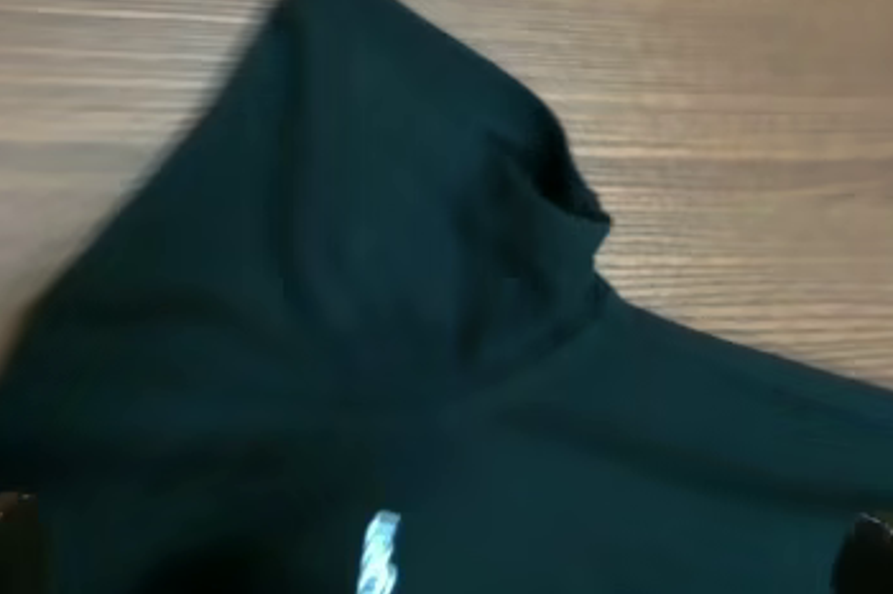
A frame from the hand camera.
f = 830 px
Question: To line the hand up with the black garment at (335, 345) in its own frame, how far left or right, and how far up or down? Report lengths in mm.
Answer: 37 millimetres to the left, 73 millimetres down

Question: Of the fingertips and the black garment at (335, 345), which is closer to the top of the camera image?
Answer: the black garment at (335, 345)

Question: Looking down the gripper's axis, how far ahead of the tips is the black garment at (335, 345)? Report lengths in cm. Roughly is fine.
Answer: approximately 16 centimetres

